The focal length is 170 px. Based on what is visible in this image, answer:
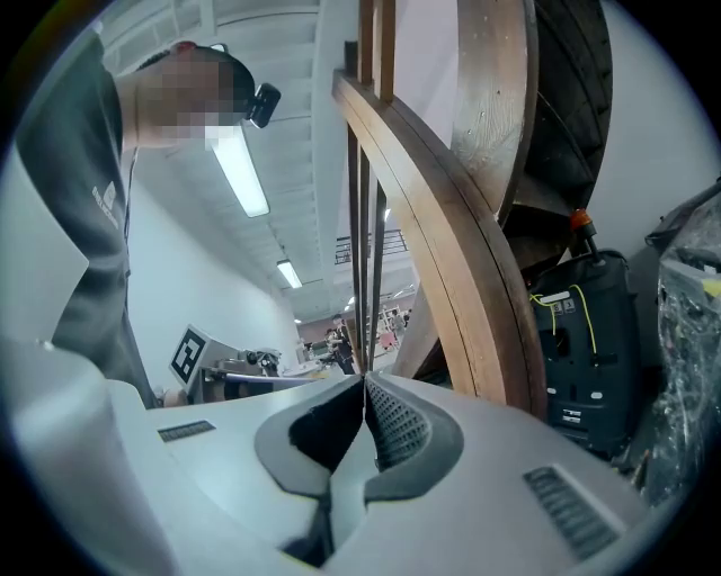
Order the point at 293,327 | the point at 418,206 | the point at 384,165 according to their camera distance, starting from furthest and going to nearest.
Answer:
the point at 293,327 → the point at 384,165 → the point at 418,206

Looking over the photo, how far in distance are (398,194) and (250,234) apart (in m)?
2.242

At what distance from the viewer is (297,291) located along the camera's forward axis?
10.735ft

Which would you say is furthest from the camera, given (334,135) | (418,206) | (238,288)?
(238,288)

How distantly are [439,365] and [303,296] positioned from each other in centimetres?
287.6

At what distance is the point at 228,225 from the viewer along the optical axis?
164.7 centimetres

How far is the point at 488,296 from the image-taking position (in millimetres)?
249

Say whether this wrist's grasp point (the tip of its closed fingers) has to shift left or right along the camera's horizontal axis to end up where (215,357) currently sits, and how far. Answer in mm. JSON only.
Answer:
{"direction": "left", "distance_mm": 179}

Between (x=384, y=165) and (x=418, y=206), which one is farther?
(x=384, y=165)

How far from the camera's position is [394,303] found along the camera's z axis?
121.44 inches

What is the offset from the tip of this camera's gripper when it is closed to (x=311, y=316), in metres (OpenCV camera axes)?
(-1.000, 0.519, 3.151)

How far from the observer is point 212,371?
147 millimetres

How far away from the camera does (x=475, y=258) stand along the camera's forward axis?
26.4 cm

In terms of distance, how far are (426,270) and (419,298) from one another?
1.242ft

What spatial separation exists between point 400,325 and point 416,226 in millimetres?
2775

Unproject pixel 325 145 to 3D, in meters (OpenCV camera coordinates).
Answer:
(-0.298, -1.133, 1.106)

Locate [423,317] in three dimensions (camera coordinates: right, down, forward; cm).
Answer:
(27.2, 13.5, 73.5)

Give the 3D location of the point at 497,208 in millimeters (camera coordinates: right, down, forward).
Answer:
(303, -178, 303)

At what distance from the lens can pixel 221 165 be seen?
0.763 metres

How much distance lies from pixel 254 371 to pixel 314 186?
170.6cm

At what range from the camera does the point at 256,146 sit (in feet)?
3.366

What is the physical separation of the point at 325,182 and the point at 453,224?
1.584 m

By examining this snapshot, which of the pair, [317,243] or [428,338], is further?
[317,243]

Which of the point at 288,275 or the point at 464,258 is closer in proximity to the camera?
the point at 464,258

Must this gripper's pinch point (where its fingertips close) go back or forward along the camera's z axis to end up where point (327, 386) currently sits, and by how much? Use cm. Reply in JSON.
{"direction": "back", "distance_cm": 2.2}

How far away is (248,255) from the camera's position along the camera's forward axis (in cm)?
228.3

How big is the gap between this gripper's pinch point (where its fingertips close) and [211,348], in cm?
19.1
